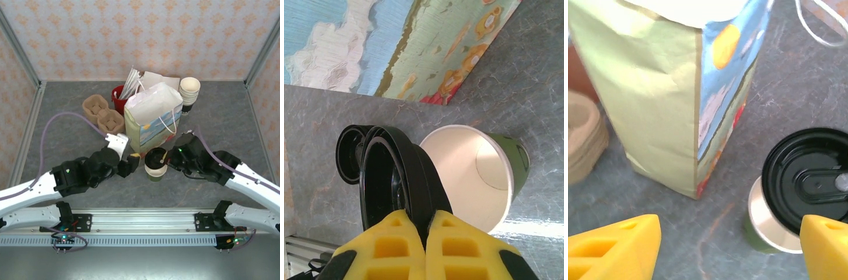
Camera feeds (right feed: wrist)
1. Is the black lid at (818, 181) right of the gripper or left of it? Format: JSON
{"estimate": "right"}
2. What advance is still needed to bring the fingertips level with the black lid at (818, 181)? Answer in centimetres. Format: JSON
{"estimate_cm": 8.3}
